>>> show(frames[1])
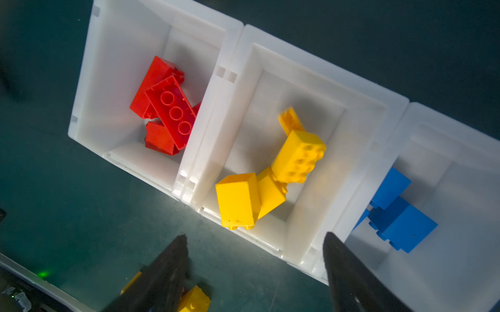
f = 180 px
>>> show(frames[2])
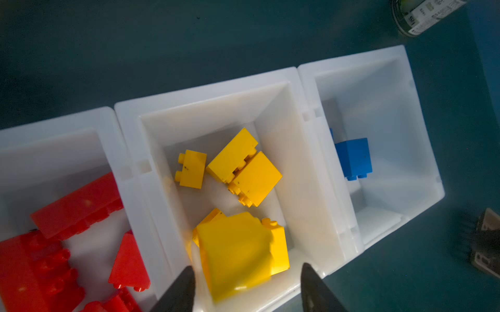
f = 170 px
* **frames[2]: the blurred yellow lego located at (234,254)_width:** 0.051 meters
